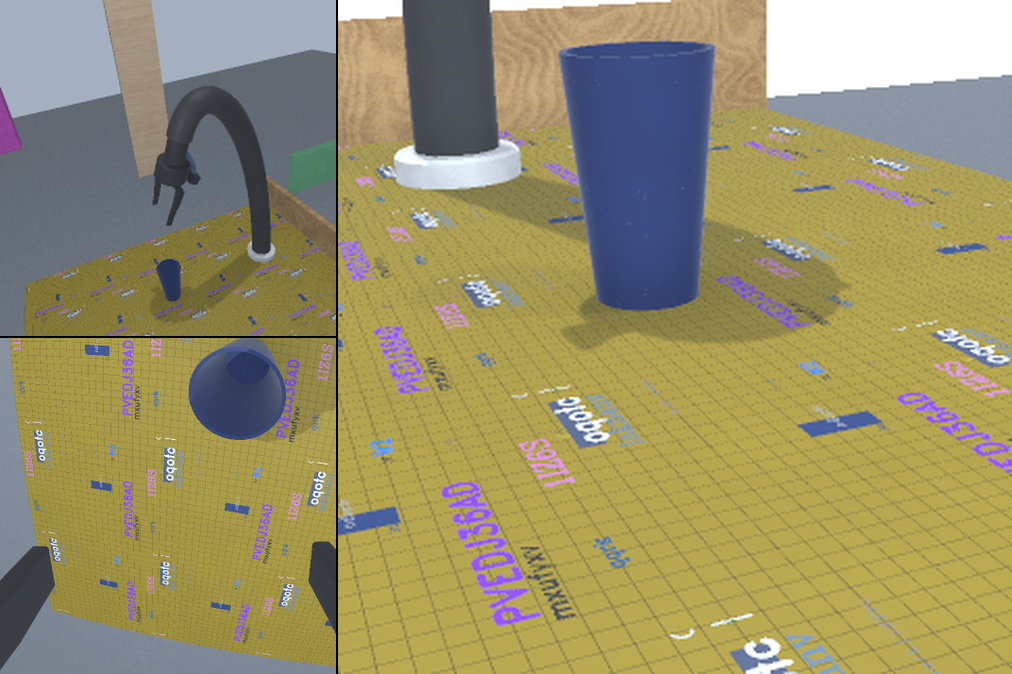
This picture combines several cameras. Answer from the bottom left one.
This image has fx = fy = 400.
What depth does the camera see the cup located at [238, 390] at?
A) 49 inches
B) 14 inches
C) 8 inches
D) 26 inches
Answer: B
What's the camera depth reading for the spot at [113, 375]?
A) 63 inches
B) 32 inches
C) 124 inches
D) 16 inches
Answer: D
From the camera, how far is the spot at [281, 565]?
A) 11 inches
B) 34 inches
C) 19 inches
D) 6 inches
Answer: C
